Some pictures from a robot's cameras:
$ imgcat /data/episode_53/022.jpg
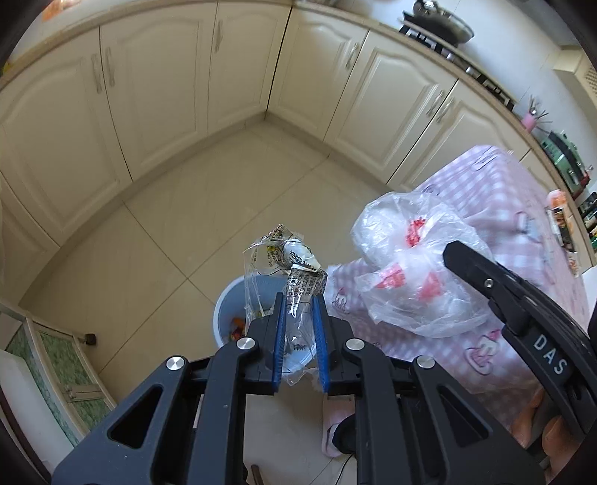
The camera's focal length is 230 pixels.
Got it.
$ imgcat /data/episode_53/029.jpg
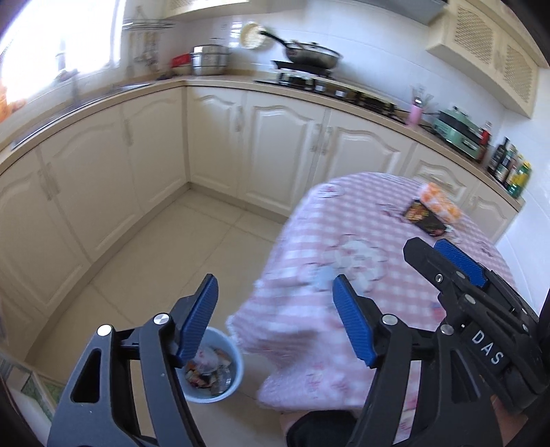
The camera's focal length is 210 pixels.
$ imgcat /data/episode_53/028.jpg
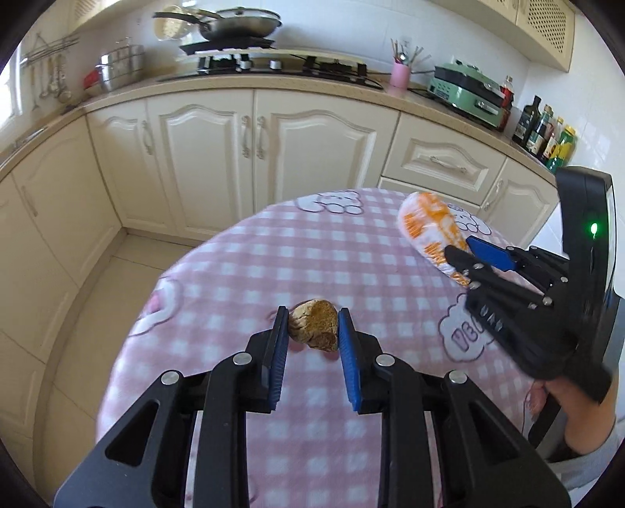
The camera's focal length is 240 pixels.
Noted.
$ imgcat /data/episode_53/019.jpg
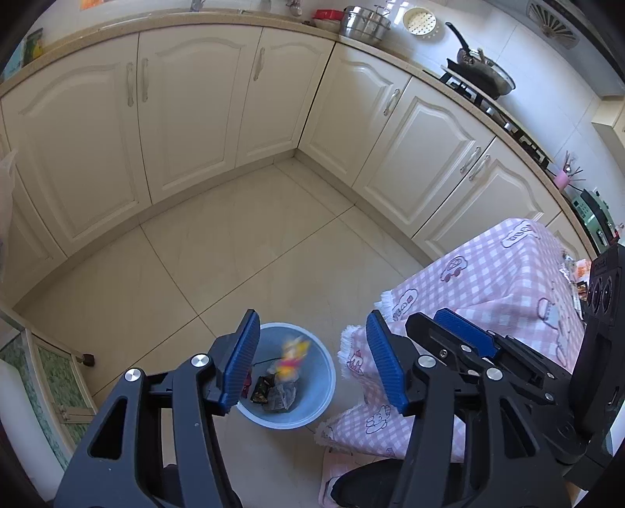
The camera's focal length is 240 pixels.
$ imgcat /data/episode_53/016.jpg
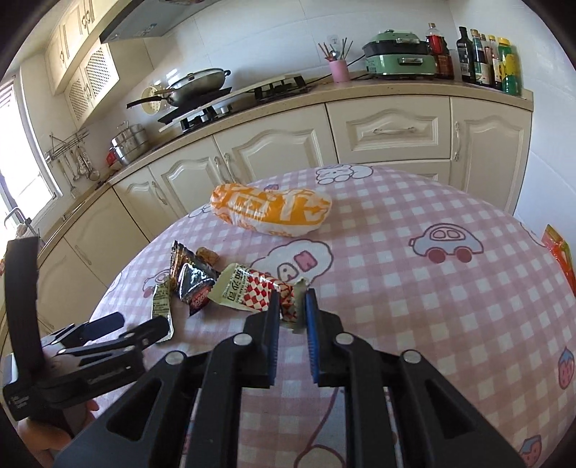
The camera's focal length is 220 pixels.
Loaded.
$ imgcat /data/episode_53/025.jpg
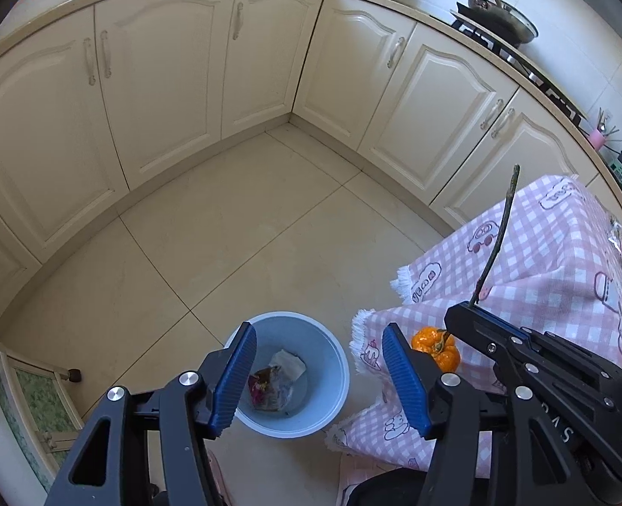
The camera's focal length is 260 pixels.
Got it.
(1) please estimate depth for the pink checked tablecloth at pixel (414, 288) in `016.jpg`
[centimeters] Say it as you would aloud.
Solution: Fourteen centimetres.
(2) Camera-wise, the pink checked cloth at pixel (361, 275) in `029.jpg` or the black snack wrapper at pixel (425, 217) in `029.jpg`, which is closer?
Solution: The pink checked cloth.
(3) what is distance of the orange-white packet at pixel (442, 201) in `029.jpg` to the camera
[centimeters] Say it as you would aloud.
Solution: Thirty-five centimetres.
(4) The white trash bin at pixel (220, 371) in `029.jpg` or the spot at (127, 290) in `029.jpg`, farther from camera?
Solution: The spot at (127, 290) in `029.jpg`.
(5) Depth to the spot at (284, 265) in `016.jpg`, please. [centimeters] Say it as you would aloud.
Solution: Twenty centimetres.
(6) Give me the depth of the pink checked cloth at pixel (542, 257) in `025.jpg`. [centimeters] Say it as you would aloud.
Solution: Twenty centimetres.
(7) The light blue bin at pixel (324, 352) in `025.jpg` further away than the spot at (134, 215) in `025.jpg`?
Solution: No.
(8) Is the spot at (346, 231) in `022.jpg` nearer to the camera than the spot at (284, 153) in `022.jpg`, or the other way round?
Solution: The spot at (346, 231) in `022.jpg`.
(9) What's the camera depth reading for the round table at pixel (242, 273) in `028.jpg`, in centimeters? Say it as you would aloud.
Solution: Nineteen centimetres.
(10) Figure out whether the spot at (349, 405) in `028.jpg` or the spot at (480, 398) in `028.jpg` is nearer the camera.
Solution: The spot at (480, 398) in `028.jpg`.
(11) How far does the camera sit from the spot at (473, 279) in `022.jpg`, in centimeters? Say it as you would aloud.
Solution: Ten centimetres.
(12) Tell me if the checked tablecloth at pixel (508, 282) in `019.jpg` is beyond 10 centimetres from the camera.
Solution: Yes.
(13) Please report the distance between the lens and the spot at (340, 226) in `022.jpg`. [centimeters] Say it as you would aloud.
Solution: One hundred one centimetres.
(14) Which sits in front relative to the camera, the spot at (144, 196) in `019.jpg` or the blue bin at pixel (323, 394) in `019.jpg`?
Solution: The blue bin at pixel (323, 394) in `019.jpg`.
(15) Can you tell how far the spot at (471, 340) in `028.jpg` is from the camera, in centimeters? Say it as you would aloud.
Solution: Seventeen centimetres.
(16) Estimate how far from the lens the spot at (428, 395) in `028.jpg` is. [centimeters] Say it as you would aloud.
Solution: Six centimetres.
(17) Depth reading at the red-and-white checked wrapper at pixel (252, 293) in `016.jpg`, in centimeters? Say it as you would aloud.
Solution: Fourteen centimetres.
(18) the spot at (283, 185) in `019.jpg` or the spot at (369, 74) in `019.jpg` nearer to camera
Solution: The spot at (369, 74) in `019.jpg`.
